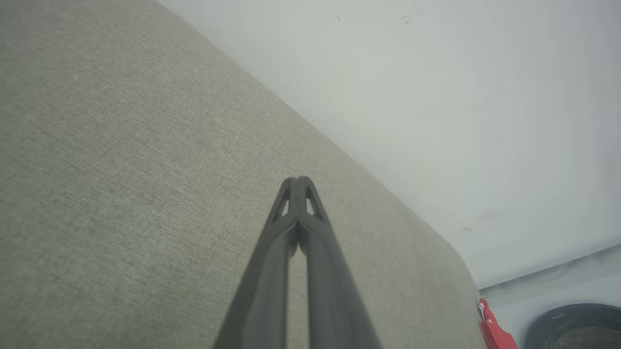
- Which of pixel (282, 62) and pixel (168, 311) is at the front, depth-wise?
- pixel (168, 311)
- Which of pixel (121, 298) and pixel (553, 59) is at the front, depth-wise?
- pixel (121, 298)
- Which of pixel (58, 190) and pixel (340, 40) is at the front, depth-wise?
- pixel (58, 190)
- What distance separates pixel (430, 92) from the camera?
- about 597 mm
